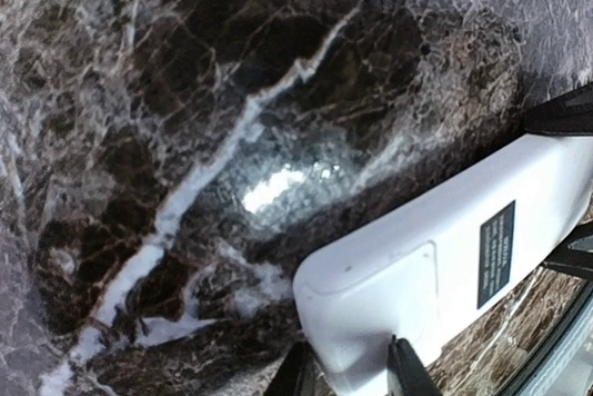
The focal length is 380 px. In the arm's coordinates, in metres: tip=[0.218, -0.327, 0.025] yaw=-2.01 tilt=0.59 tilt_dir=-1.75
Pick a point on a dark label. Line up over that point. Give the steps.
Dark label: pixel (499, 229)
Spot straight below the gripper: (351, 355)
Offset right in the picture ≈ 0.048 m
Offset up in the picture ≈ 0.026 m
Picture right, in the arm's axes = (cos(yaw), sin(yaw)) = (cos(-2.01), sin(-2.01)) = (-0.425, -0.905)
Picture up, in the arm's axes = (-sin(yaw), cos(yaw)) = (0.905, -0.425)
Move = offset right × picture right + offset up × picture up = 0.048 × (-0.425, -0.905) + 0.026 × (0.905, -0.425) = (0.003, -0.054) m
New position = tip + move = (0.218, -0.327) + (0.003, -0.054) = (0.221, -0.381) m
Distance to move = √(0.003² + (-0.054)²) = 0.054 m
Lined up before moving (within 0.02 m)? 0.054 ≥ 0.02, so no
